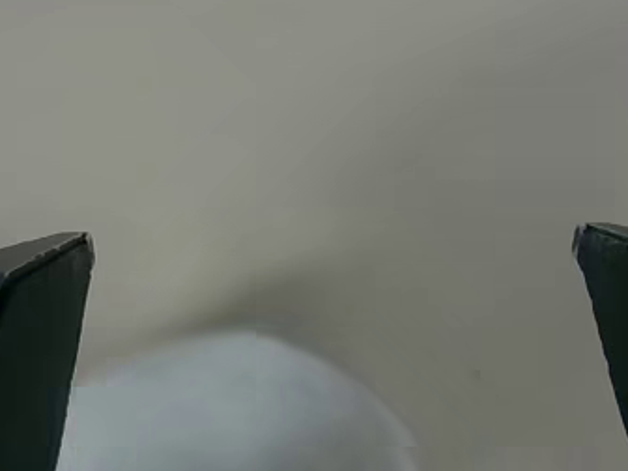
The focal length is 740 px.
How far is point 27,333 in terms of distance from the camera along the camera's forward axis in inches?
3.05

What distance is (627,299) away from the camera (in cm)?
9.7

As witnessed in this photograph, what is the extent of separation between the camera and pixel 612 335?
0.329 ft

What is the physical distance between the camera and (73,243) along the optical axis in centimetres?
10.2

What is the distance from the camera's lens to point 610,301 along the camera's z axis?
0.101 meters

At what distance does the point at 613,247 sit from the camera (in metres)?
0.100
